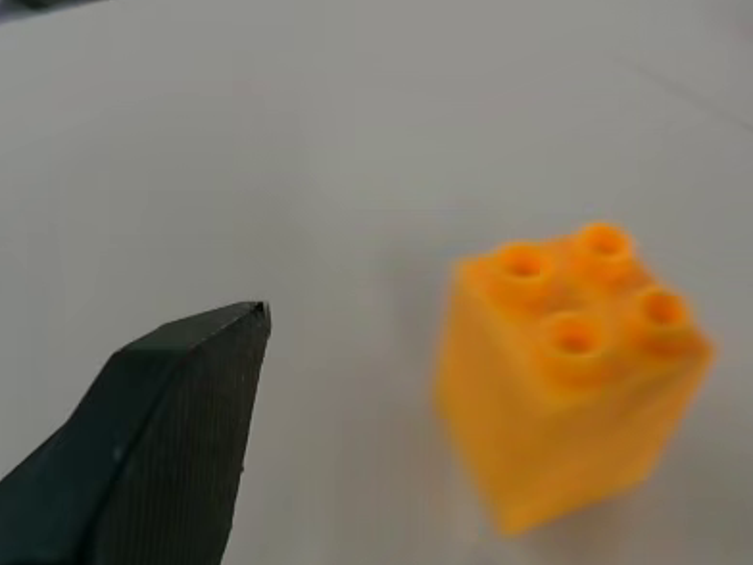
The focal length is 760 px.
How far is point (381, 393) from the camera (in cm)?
14.7
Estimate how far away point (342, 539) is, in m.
0.128
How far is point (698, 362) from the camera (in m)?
0.125
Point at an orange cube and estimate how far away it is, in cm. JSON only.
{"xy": [575, 360], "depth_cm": 11.9}
